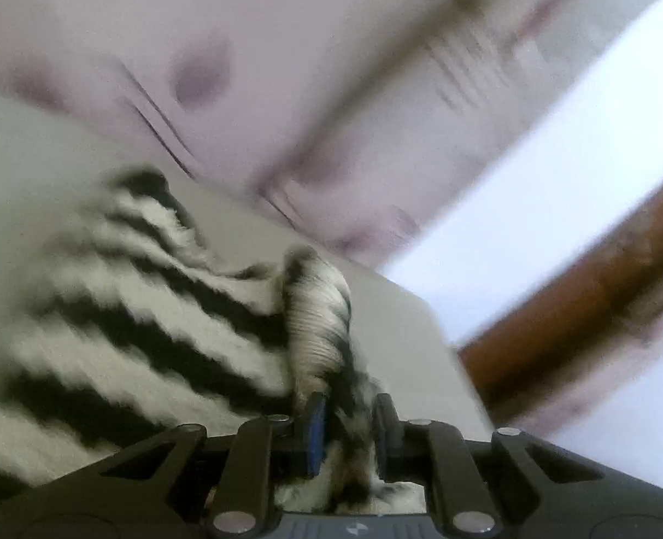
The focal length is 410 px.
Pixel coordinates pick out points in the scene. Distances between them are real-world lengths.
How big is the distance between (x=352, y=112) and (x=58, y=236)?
282mm

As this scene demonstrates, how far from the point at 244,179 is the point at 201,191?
48 mm

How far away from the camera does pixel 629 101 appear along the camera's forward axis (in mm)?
478

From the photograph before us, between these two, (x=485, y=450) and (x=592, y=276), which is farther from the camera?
(x=592, y=276)

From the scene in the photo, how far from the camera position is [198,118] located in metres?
0.361

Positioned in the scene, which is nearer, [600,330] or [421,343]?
[421,343]

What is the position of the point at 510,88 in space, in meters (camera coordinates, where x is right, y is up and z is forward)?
(0.196, 0.209, 0.398)

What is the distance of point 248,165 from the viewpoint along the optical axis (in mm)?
417

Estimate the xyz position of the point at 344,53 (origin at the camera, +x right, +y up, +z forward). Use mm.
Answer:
(9, 205, 348)

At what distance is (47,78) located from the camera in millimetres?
264

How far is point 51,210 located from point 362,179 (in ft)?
1.018

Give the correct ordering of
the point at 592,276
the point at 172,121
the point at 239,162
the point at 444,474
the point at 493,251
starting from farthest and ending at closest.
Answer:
the point at 592,276
the point at 493,251
the point at 239,162
the point at 172,121
the point at 444,474

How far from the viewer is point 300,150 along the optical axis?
0.415 m

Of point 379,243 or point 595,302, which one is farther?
point 595,302

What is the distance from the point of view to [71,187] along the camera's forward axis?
0.960ft

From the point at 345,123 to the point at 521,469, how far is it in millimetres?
365

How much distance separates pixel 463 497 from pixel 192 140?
1.284 feet

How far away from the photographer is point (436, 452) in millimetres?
82

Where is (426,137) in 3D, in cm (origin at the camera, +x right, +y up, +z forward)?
(10.0, 14.3, 41.5)

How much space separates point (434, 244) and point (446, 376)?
203mm

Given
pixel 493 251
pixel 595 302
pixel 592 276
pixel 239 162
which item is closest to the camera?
pixel 239 162

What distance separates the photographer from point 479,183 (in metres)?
0.519

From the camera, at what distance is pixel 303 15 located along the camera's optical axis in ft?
1.022
